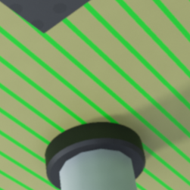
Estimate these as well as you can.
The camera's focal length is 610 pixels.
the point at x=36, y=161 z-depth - 562 mm
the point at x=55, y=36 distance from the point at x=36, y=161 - 159 mm
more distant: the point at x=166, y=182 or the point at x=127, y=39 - the point at x=166, y=182
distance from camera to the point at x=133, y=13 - 437 mm
